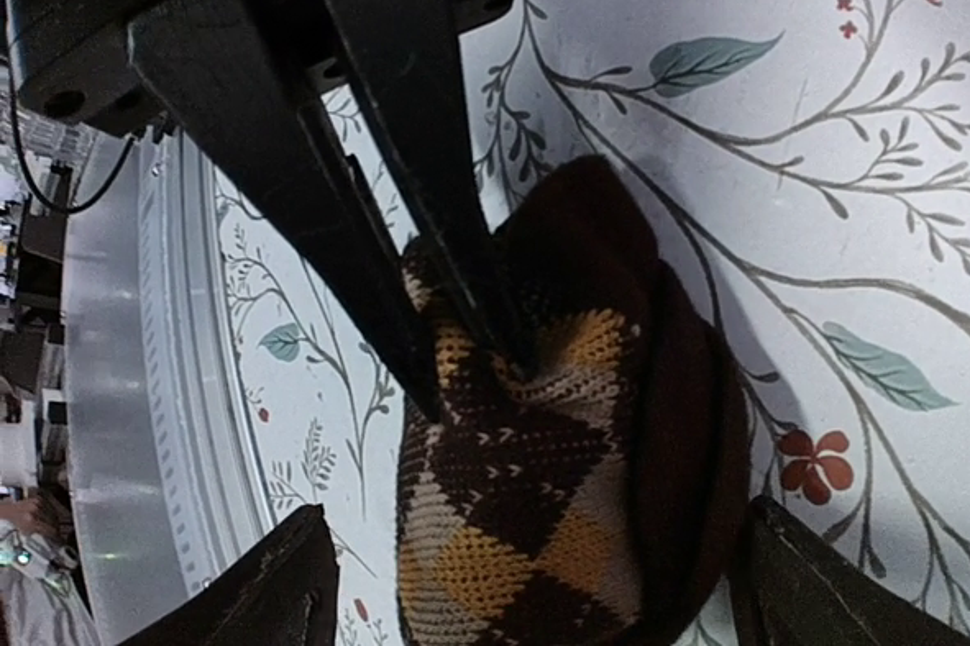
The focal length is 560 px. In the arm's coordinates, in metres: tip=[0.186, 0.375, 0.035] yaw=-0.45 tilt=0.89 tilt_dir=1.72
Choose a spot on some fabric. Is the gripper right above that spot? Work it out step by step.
Fabric: pixel (527, 548)
Spot straight below the gripper: (535, 534)
Offset right in the image: about 0.010 m
Offset up in the image: about 0.004 m
Image right, in the arm's axes = (cos(yaw), sin(yaw)) = (cos(-0.45), sin(-0.45)) = (0.900, -0.435)
Image up, in the arm's axes = (-sin(yaw), cos(yaw)) = (0.435, 0.900)
Move = offset right * image right + offset up * image up = 0.010 * (0.900, -0.435) + 0.004 * (0.435, 0.900) = (0.011, -0.001) m
Goal = tip + move = (0.186, 0.375) + (0.011, -0.001) = (0.197, 0.374) m
Length of the move = sqrt(0.011^2 + (-0.001)^2) = 0.011 m
Lined up (within 0.02 m)? 0.011 < 0.02, so yes
